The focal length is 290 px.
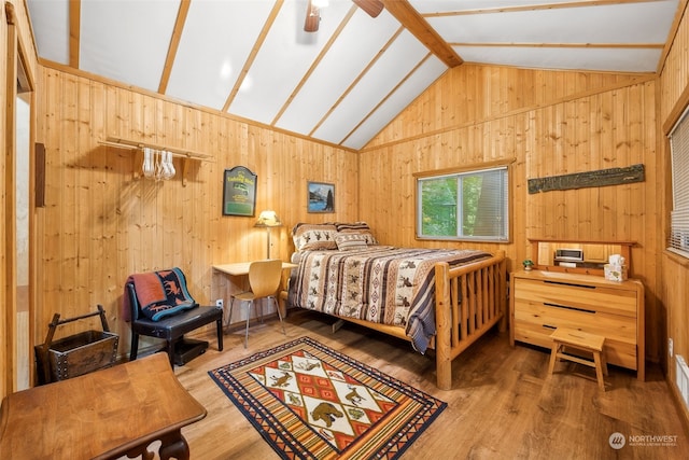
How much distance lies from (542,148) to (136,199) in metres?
4.17

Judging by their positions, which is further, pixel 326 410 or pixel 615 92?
pixel 615 92

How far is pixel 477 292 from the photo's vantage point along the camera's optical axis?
272cm

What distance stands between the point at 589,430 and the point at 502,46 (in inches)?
130

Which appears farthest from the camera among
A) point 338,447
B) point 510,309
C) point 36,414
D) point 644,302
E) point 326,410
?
point 510,309

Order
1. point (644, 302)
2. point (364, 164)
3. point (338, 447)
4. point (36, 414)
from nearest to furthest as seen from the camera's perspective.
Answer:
point (36, 414), point (338, 447), point (644, 302), point (364, 164)

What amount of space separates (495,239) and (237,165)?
3.22 meters

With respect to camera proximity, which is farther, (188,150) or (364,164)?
(364,164)

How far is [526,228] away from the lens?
10.6 ft

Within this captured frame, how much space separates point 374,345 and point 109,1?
3549 mm

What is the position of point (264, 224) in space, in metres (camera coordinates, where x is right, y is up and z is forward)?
(-0.96, 0.06, 3.50)

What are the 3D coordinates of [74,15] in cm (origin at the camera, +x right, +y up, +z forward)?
(-195, 155, 210)

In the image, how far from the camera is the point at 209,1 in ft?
7.50

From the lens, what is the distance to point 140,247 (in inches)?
110

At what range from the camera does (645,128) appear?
8.40 ft

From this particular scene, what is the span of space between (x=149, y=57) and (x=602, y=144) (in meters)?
4.24

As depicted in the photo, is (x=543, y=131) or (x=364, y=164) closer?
(x=543, y=131)

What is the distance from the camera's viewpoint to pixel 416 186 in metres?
4.25

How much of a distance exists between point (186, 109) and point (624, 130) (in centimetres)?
428

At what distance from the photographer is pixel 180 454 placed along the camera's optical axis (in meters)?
1.01

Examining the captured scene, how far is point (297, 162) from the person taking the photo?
4.12 m

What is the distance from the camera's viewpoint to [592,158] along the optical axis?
2.82 m

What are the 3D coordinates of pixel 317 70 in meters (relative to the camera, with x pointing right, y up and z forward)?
(-0.31, 1.77, 3.23)
